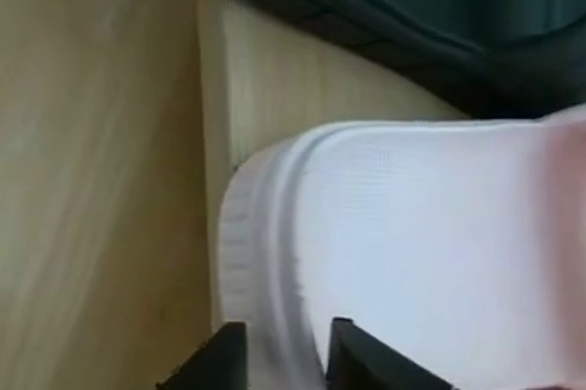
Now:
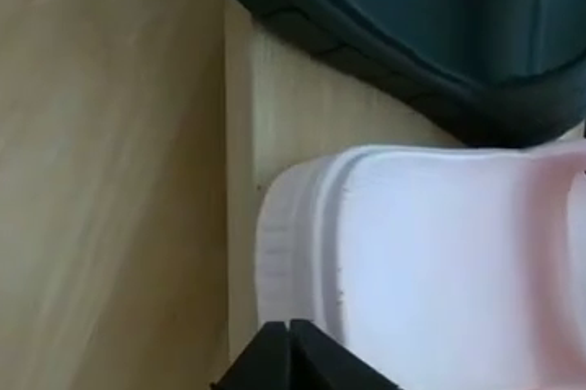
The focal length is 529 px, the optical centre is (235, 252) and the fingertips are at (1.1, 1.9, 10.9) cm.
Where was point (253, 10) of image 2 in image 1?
out of view
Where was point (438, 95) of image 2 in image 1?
[439, 63]
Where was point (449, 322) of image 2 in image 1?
[458, 310]
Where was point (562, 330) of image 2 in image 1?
out of view
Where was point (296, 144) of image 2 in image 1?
[279, 122]
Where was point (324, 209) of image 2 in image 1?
[282, 195]
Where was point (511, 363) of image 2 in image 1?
[530, 354]
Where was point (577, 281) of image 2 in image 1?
out of view
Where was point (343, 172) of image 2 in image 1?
[305, 152]
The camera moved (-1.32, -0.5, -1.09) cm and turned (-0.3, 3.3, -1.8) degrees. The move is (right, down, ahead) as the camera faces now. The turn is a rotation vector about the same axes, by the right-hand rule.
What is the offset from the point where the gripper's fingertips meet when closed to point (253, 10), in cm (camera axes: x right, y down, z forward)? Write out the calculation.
Match in image 1: out of view, so can't triangulate
Estimated depth: about 14.4 cm
Right of the camera = (x - centre x) * depth / focal length = (253 - 235) * 14.4 / 529 = 0.5 cm
Down from the camera = (y - centre y) * depth / focal length = (10 - 252) * 14.4 / 529 = -6.6 cm
Offset = (right, down, depth) - fingertips = (0.5, -6.6, 14.4) - (1.1, 1.9, 10.9) = (-0.6, -8.5, 3.5) cm
Would closing now pinch that exact spot? no
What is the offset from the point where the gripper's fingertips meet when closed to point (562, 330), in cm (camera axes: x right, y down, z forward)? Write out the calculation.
Match in image 1: out of view, so can't triangulate
Estimated depth: about 19.4 cm
Right of the camera = (x - centre x) * depth / focal length = (562 - 235) * 19.4 / 529 = 12.0 cm
Down from the camera = (y - centre y) * depth / focal length = (330 - 252) * 19.4 / 529 = 2.9 cm
Offset = (right, down, depth) - fingertips = (12.0, 2.9, 19.4) - (1.1, 1.9, 10.9) = (10.9, 1.0, 8.5) cm
Would closing now pinch that exact spot? no
